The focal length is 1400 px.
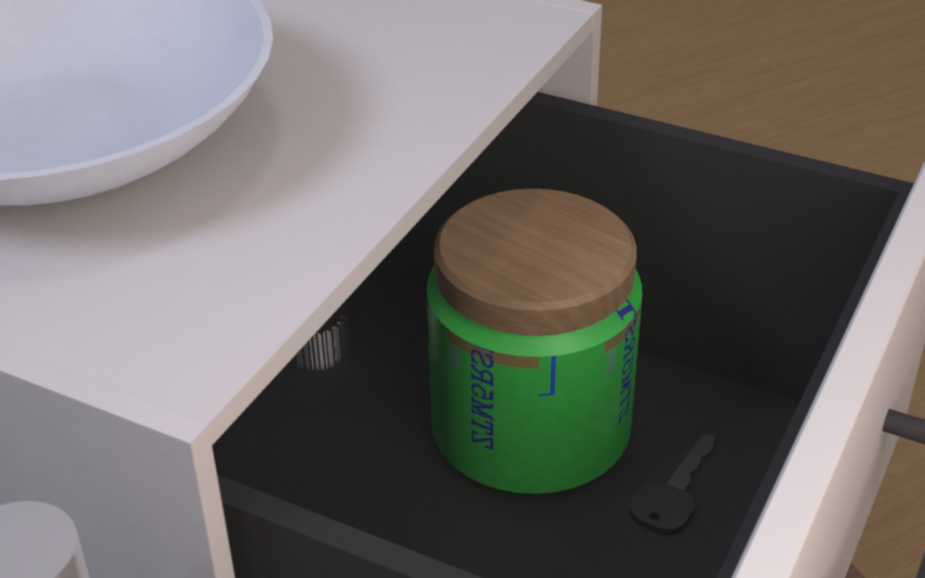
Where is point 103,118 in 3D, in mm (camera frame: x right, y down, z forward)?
(-120, -57, 468)

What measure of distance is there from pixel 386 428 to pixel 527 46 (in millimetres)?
163

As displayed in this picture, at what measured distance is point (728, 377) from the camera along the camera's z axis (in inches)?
22.97

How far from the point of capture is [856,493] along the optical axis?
0.44m

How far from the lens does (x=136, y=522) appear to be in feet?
1.26

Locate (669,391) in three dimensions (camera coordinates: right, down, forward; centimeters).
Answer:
(8.6, 4.2, 57.9)

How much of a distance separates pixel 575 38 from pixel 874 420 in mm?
184

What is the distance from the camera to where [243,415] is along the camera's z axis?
1.872 feet

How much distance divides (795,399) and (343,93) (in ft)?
0.75

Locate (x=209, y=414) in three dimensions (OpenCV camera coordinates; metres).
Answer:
(-0.065, 0.032, 0.360)

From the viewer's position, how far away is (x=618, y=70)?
7.736ft

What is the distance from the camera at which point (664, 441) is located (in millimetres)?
556

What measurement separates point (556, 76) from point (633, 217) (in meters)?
0.06

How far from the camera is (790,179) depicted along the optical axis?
51.5cm

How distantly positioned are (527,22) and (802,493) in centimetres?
24.1

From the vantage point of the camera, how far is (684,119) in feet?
7.32

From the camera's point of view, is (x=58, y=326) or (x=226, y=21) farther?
(x=226, y=21)

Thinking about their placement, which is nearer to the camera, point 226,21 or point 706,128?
point 226,21

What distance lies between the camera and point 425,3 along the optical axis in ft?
1.77

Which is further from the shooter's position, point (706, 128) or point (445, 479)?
point (706, 128)

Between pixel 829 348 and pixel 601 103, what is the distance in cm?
187.3

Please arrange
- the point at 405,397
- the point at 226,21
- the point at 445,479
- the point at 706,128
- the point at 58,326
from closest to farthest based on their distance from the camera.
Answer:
the point at 58,326 < the point at 226,21 < the point at 445,479 < the point at 405,397 < the point at 706,128

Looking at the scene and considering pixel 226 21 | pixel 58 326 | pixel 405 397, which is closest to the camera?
pixel 58 326
